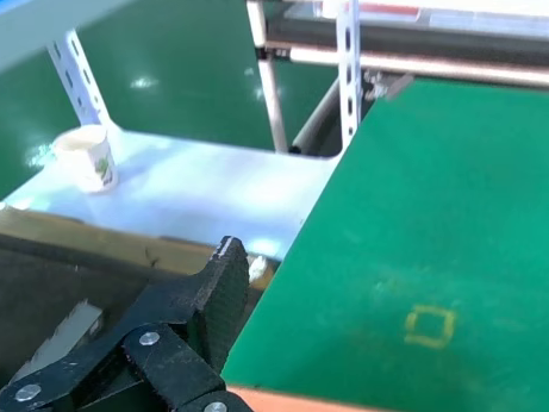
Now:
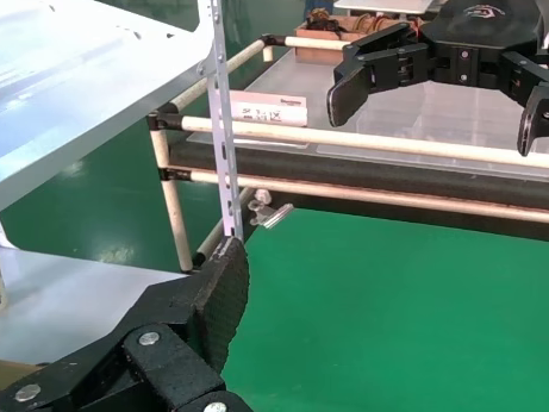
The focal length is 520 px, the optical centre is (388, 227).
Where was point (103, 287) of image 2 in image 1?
[209, 169]
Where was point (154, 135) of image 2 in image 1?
[250, 6]
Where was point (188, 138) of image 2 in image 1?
[288, 11]
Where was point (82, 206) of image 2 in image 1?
[167, 110]
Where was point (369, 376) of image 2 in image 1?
[532, 254]
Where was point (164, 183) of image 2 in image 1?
[262, 64]
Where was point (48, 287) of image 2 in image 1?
[154, 168]
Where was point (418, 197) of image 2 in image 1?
out of view
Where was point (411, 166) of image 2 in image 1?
[541, 36]
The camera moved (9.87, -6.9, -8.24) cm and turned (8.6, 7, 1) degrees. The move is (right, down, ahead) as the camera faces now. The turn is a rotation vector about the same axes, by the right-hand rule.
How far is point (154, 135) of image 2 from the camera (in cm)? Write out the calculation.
Match in image 1: (250, 6)
Lens distortion: small
Without the rotation = (250, 6) rotated by (-8.6, -7, -1) degrees = (185, 89)
Parallax in y = 89 - 135 = -46 px
Pixels from centre = 89 - 227 = -138 px
Depth = (focal length · move down - pixels from centre · move ahead) / parallax = (520 · (-6.9) - (-138) · (-8.24)) / (-46) = (-3588 - 1137.12) / (-46) = -4725.12 / (-46) = 102.7 cm
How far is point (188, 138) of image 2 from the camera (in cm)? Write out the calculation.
Match in image 1: (288, 11)
Lens distortion: small
Without the rotation = (288, 11) rotated by (-8.6, -7, -1) degrees = (224, 95)
Parallax in y = 95 - 138 = -43 px
Pixels from centre = 95 - 227 = -132 px
Depth = (focal length · move down - pixels from centre · move ahead) / parallax = (520 · (-6.9) - (-132) · (-8.24)) / (-43) = (-3588 - 1087.68) / (-43) = -4675.68 / (-43) = 108.7 cm
